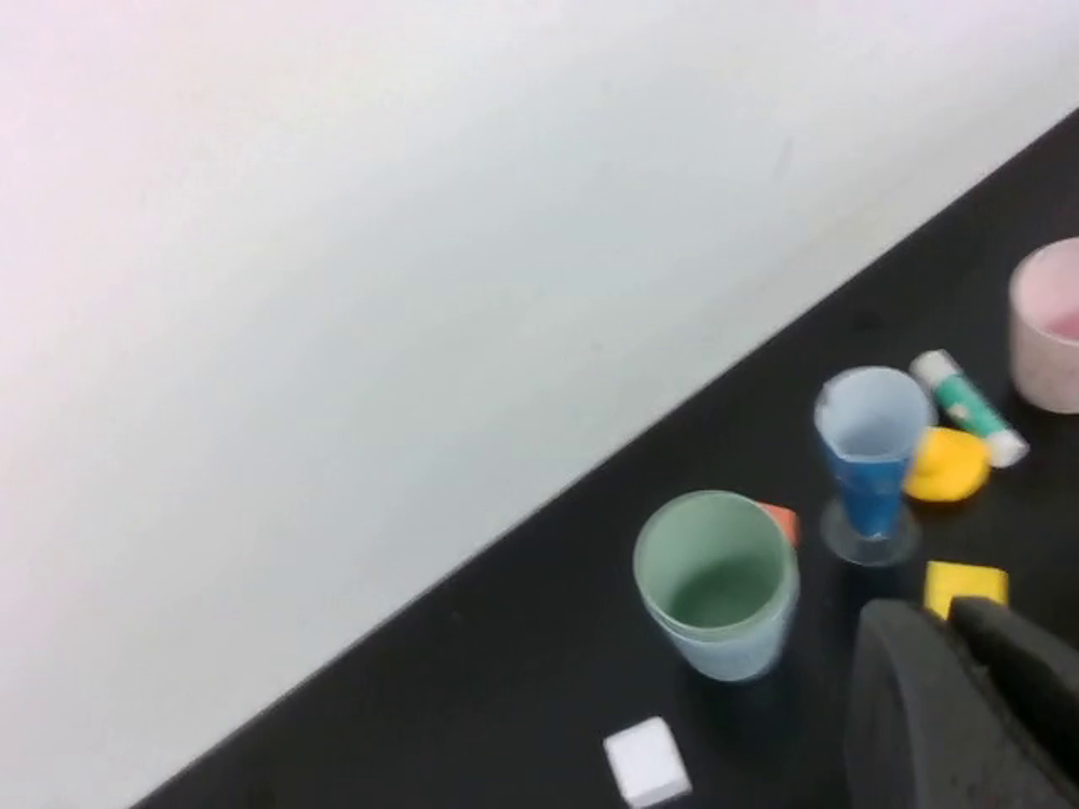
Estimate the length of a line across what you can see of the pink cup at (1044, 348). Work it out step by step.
Physical span ~ 10.0 cm
Endpoints: (1044, 248), (1044, 408)
Span in the image = 408 - 248 = 160 px
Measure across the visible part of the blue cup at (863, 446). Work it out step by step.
Physical span ~ 5.0 cm
Endpoints: (818, 429), (910, 464)
Span in the image = sqrt((910 - 818)**2 + (464 - 429)**2) = 98 px
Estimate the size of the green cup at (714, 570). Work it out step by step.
Physical span ~ 11.1 cm
Endpoints: (666, 506), (779, 655)
Span in the image = sqrt((779 - 666)**2 + (655 - 506)**2) = 187 px
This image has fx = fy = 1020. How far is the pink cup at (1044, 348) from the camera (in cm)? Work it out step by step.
Distance from the camera = focal length * physical span / span in the image = 1020 * 10.0 / 160 = 63.8 cm
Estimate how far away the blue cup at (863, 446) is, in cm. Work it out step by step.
Distance from the camera = focal length * physical span / span in the image = 1020 * 5.0 / 98 = 52.0 cm
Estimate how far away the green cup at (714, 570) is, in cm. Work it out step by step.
Distance from the camera = focal length * physical span / span in the image = 1020 * 11.1 / 187 = 60.5 cm
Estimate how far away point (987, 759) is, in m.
0.079
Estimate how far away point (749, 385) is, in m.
0.732
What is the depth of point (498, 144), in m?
0.483
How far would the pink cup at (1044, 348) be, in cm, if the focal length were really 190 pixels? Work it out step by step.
Distance from the camera = focal length * physical span / span in the image = 190 * 10.0 / 160 = 11.9 cm
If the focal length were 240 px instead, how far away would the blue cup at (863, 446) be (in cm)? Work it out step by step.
Distance from the camera = focal length * physical span / span in the image = 240 * 5.0 / 98 = 12.2 cm
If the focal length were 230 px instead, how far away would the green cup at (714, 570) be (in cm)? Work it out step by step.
Distance from the camera = focal length * physical span / span in the image = 230 * 11.1 / 187 = 13.7 cm
